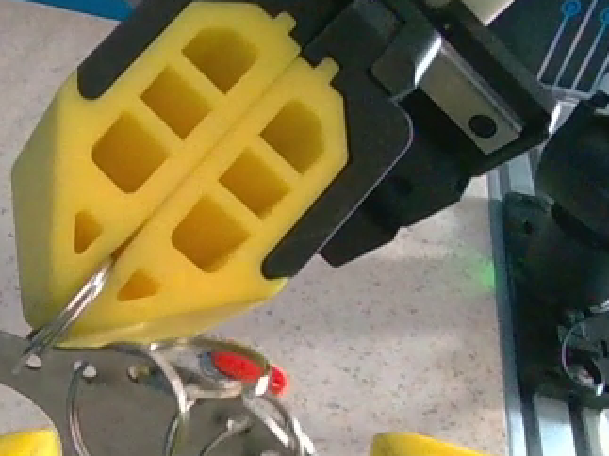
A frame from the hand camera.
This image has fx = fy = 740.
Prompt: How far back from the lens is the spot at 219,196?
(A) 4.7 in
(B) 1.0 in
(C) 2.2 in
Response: (A)

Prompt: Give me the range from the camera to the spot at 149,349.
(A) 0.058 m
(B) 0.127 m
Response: (B)

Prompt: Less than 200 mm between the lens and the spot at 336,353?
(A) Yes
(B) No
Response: (B)

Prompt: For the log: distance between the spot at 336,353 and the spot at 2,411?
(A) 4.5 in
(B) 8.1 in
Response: (B)

